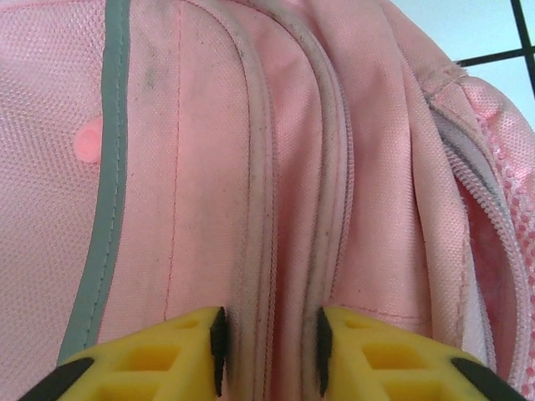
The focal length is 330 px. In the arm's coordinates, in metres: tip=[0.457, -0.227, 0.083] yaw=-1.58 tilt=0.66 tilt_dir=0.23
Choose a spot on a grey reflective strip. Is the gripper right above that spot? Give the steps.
Grey reflective strip: at (113, 167)
Spot straight below the gripper: (270, 322)
Error right in the picture ≈ -0.053 m
Error up in the picture ≈ 0.049 m
Picture right, in the arm's axes = (cos(yaw), sin(yaw)) = (cos(-1.58), sin(-1.58)) = (-0.009, -1.000)
Picture up, in the arm's axes = (-sin(yaw), cos(yaw)) = (1.000, -0.009)
Move = error right * picture right + error up * picture up = -0.053 * (-0.009, -1.000) + 0.049 * (1.000, -0.009) = (0.049, 0.053) m
Target = tip + move = (0.457, -0.227) + (0.049, 0.053) = (0.506, -0.174) m
Length of the move = sqrt(0.049^2 + 0.053^2) = 0.072 m
Lined up (within 0.02 m)? 0.072 >= 0.02, so no
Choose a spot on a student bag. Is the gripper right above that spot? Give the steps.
Student bag: at (210, 167)
Spot straight below the gripper: (270, 322)
Error right in the picture ≈ -0.019 m
Error up in the picture ≈ 0.047 m
Picture right, in the arm's axes = (cos(yaw), sin(yaw)) = (cos(-1.58), sin(-1.58)) = (-0.009, -1.000)
Picture up, in the arm's axes = (-sin(yaw), cos(yaw)) = (1.000, -0.009)
Move = error right * picture right + error up * picture up = -0.019 * (-0.009, -1.000) + 0.047 * (1.000, -0.009) = (0.047, 0.019) m
Target = tip + move = (0.457, -0.227) + (0.047, 0.019) = (0.504, -0.208) m
Length of the move = sqrt(0.047^2 + 0.019^2) = 0.051 m
Lined up (within 0.02 m)? 0.051 >= 0.02, so no
